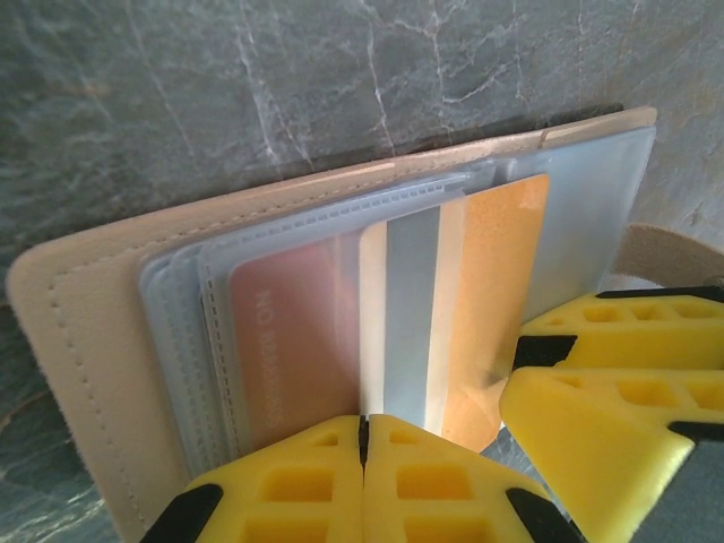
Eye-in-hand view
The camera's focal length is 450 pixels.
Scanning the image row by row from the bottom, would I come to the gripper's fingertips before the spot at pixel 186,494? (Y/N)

N.

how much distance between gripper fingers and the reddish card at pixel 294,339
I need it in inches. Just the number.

1.2

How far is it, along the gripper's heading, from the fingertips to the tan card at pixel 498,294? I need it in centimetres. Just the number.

2.7

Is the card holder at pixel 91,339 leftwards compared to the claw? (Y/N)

Y.

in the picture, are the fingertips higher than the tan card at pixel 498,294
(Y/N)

N.

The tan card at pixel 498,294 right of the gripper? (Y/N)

Y.

